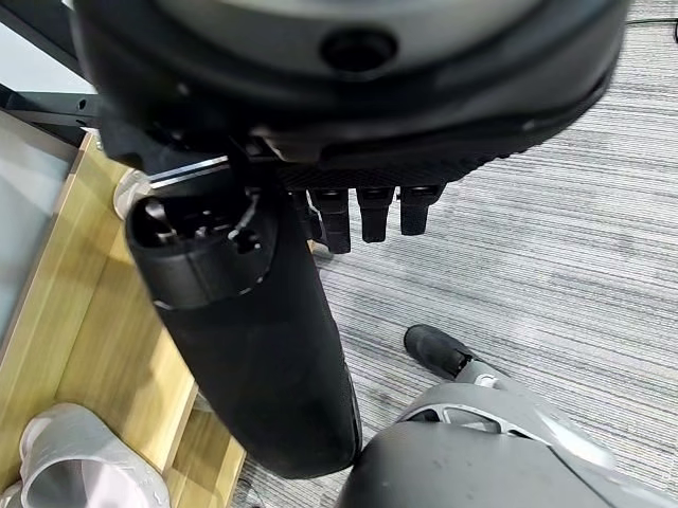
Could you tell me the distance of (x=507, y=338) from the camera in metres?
0.562

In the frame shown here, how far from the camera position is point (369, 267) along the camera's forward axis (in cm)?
65.7

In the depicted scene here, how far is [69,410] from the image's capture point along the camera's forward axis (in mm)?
404

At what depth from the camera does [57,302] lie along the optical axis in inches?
16.28

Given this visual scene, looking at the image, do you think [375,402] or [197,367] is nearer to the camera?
[197,367]

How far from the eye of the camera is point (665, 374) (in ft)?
1.606

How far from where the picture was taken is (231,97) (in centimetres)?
4.6

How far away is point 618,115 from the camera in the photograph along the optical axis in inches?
23.58

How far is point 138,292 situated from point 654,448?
78.5cm

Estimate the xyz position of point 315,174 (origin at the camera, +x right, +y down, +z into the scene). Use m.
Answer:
(-0.005, -0.019, 0.067)

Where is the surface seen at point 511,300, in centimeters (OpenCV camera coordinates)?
(31.3, 6.5, 57.4)

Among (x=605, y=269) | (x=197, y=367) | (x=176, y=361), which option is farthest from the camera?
(x=605, y=269)

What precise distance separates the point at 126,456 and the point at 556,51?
1.518 ft

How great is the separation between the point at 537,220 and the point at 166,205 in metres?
0.674

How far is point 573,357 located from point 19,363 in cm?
80.0

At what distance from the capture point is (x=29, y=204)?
0.385 meters

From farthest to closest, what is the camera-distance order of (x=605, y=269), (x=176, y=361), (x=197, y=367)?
1. (x=605, y=269)
2. (x=176, y=361)
3. (x=197, y=367)

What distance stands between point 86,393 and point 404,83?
53.9 centimetres

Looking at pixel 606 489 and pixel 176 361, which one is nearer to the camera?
pixel 606 489

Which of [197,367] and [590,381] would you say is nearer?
[197,367]

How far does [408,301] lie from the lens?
620 millimetres

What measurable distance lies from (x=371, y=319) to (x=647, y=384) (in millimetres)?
449

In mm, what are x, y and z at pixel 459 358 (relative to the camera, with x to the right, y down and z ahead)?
(212, 164, 554)
